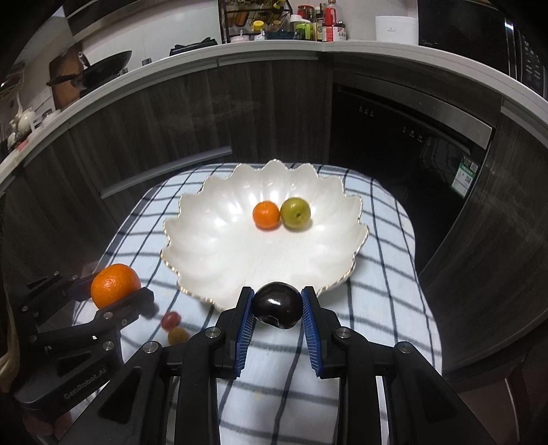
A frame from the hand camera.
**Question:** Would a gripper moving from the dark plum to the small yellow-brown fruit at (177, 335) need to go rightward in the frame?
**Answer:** No

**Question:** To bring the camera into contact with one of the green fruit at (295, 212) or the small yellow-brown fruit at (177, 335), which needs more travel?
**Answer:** The green fruit

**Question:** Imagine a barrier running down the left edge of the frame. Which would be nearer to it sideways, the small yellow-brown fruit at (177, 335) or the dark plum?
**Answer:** The small yellow-brown fruit

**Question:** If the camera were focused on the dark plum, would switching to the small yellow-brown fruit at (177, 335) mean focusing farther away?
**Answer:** Yes

